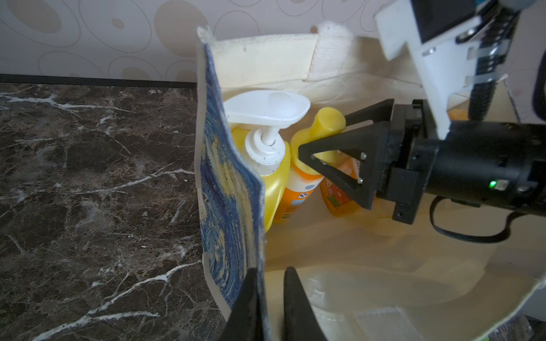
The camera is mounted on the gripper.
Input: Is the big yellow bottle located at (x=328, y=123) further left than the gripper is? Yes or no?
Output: No
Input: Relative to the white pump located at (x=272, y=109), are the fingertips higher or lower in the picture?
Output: Lower
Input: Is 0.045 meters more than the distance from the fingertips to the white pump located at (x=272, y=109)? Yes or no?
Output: No
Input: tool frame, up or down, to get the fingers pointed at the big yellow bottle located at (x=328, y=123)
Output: Up
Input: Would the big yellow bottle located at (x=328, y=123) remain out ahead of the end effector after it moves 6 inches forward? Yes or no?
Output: No
